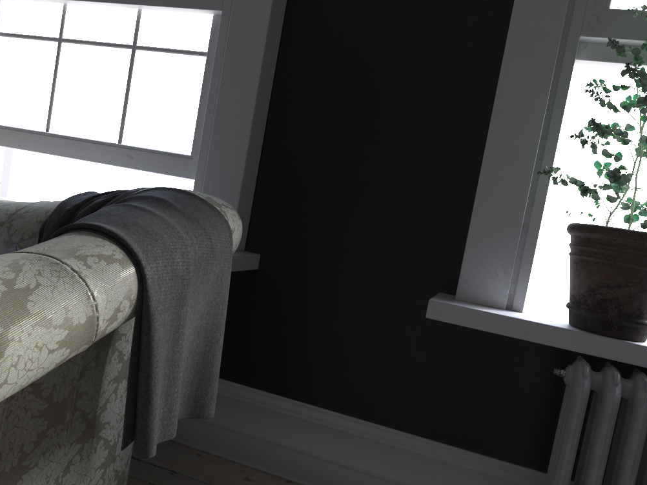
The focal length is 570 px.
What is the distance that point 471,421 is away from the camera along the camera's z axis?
2.22 metres

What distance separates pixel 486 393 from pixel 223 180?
1361mm

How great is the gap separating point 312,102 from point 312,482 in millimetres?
1595

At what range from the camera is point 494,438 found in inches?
86.1

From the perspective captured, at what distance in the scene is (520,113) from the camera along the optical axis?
203 cm

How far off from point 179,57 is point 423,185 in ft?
4.09

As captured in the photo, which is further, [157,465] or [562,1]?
[157,465]

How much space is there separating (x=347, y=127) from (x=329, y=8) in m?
0.50

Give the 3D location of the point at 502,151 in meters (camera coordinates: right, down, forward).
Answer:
(0.64, -0.33, 2.05)

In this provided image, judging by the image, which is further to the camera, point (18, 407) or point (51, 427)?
point (51, 427)

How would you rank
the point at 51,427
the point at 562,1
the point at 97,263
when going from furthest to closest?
the point at 562,1
the point at 51,427
the point at 97,263

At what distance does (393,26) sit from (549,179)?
910mm

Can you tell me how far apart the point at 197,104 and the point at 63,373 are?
1.60 metres

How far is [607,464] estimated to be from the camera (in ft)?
6.21

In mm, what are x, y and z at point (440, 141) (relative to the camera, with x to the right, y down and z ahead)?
(460, -397, 2258)

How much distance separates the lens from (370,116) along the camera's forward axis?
234 centimetres

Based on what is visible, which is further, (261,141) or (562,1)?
(261,141)

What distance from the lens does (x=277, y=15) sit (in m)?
2.40

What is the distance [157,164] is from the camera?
8.50 feet

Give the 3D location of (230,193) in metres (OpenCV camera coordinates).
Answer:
(-0.39, -0.20, 2.39)

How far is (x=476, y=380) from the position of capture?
7.26ft

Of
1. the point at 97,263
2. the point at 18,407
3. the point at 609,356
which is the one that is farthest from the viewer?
the point at 609,356

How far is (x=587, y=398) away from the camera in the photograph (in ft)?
5.72
